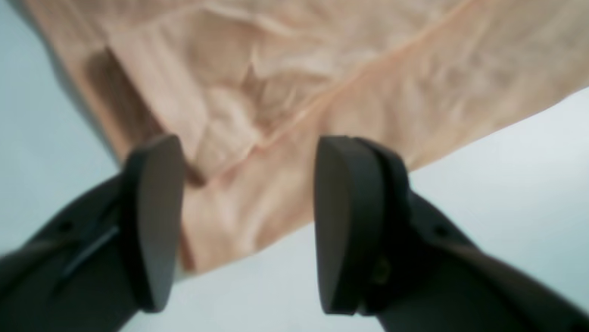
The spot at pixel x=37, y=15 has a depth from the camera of 20 cm.
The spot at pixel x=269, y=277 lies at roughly 18 cm from the camera.
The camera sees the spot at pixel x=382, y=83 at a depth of 21 cm.
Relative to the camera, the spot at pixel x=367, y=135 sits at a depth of 20 cm.
